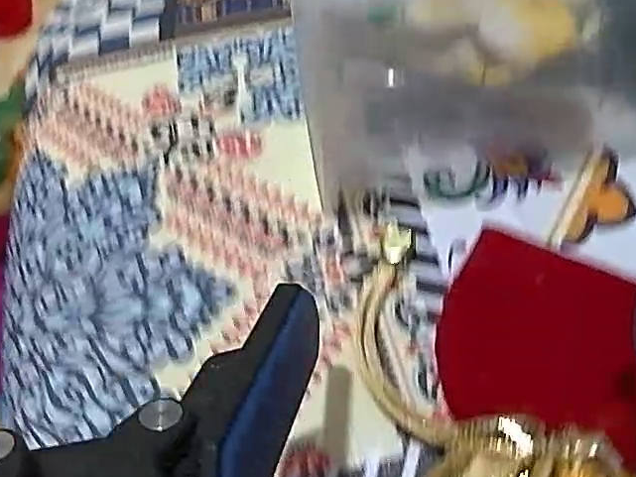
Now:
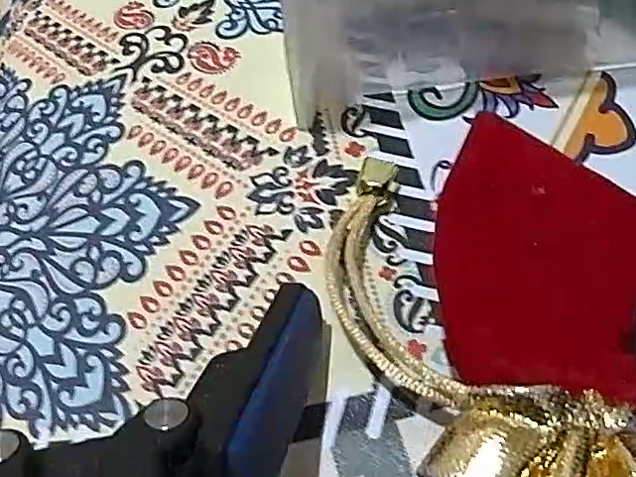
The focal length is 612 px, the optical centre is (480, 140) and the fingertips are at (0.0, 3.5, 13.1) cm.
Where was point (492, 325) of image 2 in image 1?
[500, 389]
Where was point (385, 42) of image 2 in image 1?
[401, 126]
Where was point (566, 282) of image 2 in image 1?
[570, 357]
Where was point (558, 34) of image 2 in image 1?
[563, 112]
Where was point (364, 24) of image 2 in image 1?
[381, 110]
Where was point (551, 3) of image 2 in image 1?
[555, 85]
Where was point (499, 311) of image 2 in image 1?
[507, 379]
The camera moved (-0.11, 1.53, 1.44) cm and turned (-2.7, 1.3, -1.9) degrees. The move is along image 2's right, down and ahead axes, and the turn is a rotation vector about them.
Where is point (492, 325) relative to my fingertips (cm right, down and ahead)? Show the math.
Match in image 1: (500, 389)
Lens distortion: too large to triangulate
Estimated depth ≈ 12.3 cm
Right of the camera ≈ 0.3 cm
Down from the camera ≈ 3.9 cm
From the fingertips = (right, down, depth) - fingertips = (0.3, 3.9, 12.3) - (0.0, 3.5, 13.1) = (0.3, 0.4, -0.8) cm
Would closing now pinch that exact spot? yes
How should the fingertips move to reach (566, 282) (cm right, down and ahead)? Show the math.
Match in image 1: (570, 357)
Lens distortion: too large to triangulate
Estimated depth ≈ 13.0 cm
Right of the camera = (x - centre x) * depth / focal length = (566 - 480) * 13.0 / 612 = 1.8 cm
Down from the camera = (y - centre y) * depth / focal length = (282 - 140) * 13.0 / 612 = 3.0 cm
From the fingertips = (right, down, depth) - fingertips = (1.8, 3.0, 13.0) - (0.0, 3.5, 13.1) = (1.8, -0.5, -0.1) cm
Would closing now pinch that exact spot? yes
